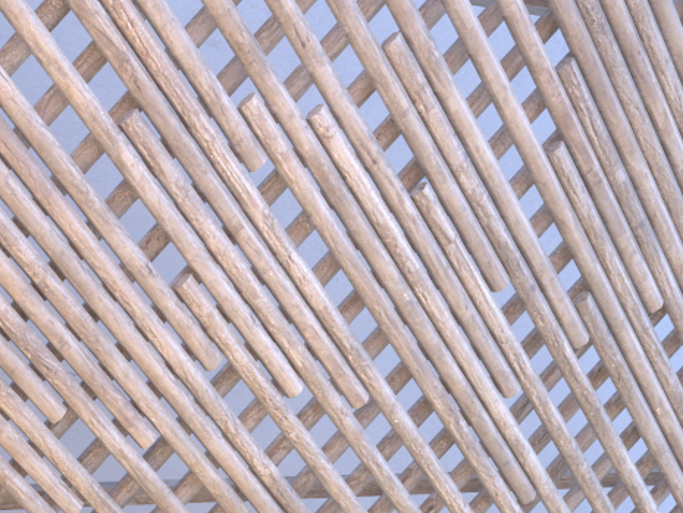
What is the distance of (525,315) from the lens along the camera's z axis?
3.78 metres

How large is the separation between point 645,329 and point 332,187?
71 cm

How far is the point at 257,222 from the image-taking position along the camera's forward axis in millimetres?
2024

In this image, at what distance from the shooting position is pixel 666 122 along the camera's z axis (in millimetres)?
2425

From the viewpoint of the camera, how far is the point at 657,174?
243 centimetres

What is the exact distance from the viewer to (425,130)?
7.13 feet

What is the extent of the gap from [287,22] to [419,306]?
1.53 ft

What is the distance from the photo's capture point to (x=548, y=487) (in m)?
2.36

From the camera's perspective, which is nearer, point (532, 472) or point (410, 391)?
point (532, 472)

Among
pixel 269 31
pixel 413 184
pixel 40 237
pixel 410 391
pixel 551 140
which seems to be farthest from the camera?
pixel 410 391

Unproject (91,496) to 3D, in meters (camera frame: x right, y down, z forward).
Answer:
(-0.38, 0.33, 1.88)

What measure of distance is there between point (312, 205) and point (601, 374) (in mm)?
739

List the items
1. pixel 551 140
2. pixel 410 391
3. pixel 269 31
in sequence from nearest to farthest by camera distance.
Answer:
pixel 269 31 < pixel 551 140 < pixel 410 391

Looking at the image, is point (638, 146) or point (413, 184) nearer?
point (413, 184)

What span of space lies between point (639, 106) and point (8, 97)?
1096mm

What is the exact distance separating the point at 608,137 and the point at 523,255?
225 mm

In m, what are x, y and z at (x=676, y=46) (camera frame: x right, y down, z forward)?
(0.54, -0.30, 2.43)

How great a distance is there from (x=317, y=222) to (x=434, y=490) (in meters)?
0.58

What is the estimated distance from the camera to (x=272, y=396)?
204 cm

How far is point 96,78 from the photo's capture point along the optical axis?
10.6 feet

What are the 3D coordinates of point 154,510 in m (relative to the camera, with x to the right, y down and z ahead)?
(-0.30, 0.38, 2.02)

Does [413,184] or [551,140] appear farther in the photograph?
[551,140]

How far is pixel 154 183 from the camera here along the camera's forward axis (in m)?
1.93
